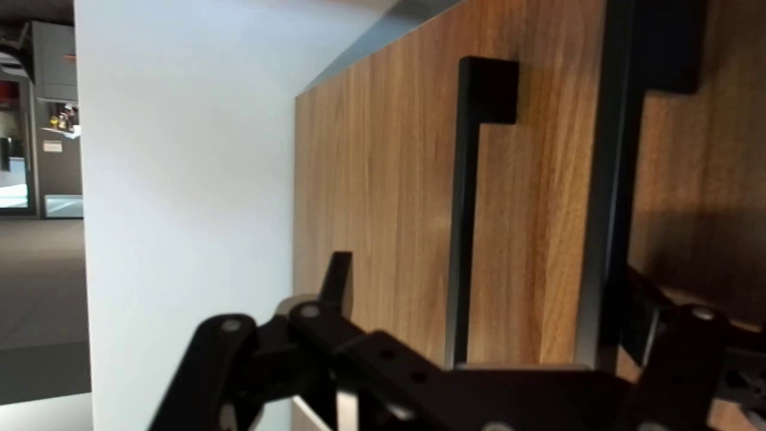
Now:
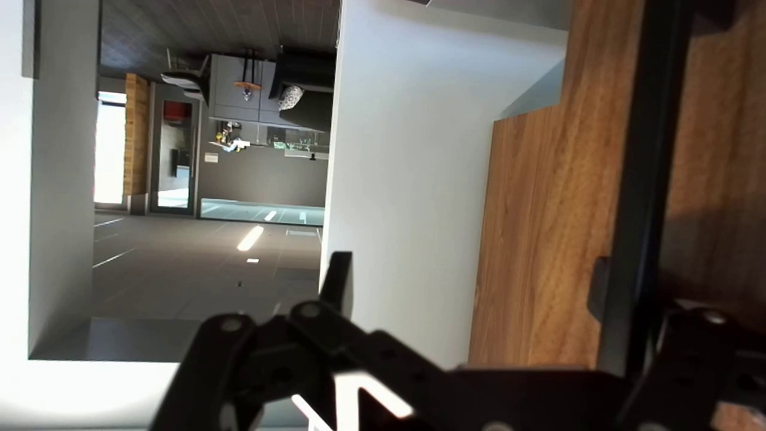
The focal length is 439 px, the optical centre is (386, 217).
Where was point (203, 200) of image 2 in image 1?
[48, 196]
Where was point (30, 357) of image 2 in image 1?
out of view
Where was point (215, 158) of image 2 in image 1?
[58, 146]
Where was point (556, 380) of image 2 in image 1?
on the gripper
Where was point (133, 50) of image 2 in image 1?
out of view
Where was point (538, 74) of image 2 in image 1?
[344, 39]
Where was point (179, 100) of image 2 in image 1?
[3, 78]
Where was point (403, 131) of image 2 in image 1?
[181, 111]
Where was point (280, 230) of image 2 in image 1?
hidden
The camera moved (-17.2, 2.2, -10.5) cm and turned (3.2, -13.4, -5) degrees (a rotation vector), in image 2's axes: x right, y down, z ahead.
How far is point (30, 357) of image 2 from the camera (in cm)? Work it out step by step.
Match in image 1: out of view, so can't triangulate
Depth by eye ≈ 180.7 cm
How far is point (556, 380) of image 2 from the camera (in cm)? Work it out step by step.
Match in image 1: it moves with the camera, so can't triangulate
Depth by eye ≈ 9.2 cm
